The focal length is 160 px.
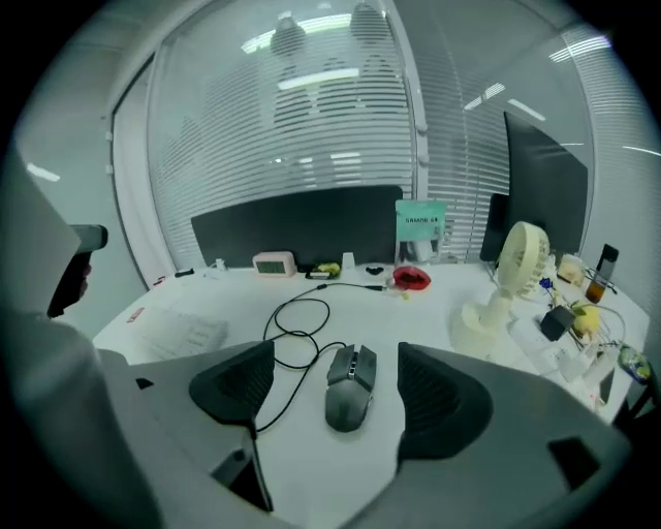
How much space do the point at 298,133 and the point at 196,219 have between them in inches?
20.68

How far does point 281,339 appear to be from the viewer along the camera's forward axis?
28.8 centimetres

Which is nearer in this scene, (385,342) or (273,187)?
(385,342)

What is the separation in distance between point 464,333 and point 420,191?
40.3cm

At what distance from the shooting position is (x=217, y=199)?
529 millimetres

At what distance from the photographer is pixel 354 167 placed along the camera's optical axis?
0.43 metres

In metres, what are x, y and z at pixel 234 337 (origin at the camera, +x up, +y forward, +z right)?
(-0.157, 0.289, -0.210)

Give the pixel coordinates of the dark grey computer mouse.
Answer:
[351,385]

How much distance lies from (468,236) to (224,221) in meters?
0.88

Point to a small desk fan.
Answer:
(515, 273)

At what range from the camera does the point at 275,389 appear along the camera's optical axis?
202 mm

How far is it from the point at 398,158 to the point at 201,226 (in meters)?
0.77

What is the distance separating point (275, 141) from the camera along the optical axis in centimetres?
42.2

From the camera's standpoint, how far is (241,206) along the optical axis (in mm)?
470

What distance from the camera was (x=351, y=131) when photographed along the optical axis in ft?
1.27

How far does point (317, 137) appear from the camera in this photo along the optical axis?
408 millimetres

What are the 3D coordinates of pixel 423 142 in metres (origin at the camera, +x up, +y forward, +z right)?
(0.361, 0.348, 0.269)

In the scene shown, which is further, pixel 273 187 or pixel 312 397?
pixel 273 187
